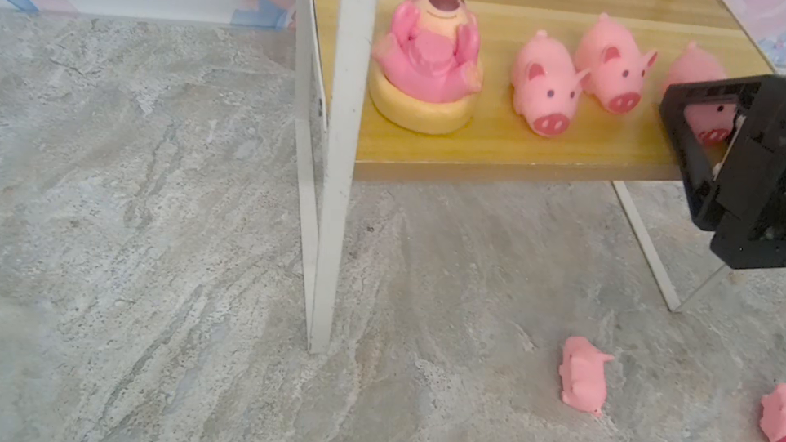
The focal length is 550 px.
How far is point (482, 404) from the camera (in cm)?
35.9
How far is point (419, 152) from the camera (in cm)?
23.8
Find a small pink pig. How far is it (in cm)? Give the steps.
Pixel: (610, 55)
Edge pixels: (581, 40), (643, 89)
Apparent size = √((643 - 581)² + (89 - 40)²) = 79 px
Real size ≈ 4.0 cm
Distance = focal length × real size / apparent size = 550 × 4.0 / 79 = 27.8 cm
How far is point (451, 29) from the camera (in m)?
0.23
